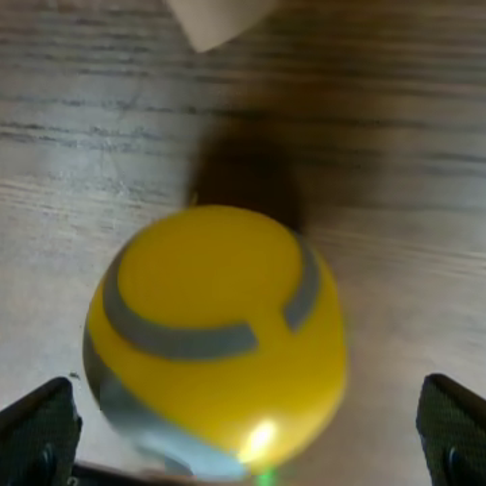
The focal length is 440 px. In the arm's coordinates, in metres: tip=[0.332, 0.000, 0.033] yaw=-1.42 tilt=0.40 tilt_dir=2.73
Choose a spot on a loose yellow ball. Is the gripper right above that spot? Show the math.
Loose yellow ball: at (218, 331)
Spot straight below the gripper: (281, 265)
Gap right in the picture ~ -0.005 m
Gap up in the picture ~ 0.028 m, ignoring height (the point only appears below the landing spot because of the viewpoint)
Picture right, in the arm's axes = (cos(yaw), sin(yaw)) = (cos(-1.42), sin(-1.42)) = (0.150, -0.989)
Picture up, in the arm's axes = (-sin(yaw), cos(yaw)) = (0.989, 0.150)
Move = gap right * picture right + gap up * picture up = -0.005 * (0.150, -0.989) + 0.028 * (0.989, 0.150) = (0.027, 0.009) m
Goal = tip + move = (0.332, 0.000) + (0.027, 0.009) = (0.359, 0.009) m
Distance to move = sqrt(0.027**2 + 0.009**2) = 0.028 m
Lined up (within 0.02 m)? 0.028 >= 0.02, so no
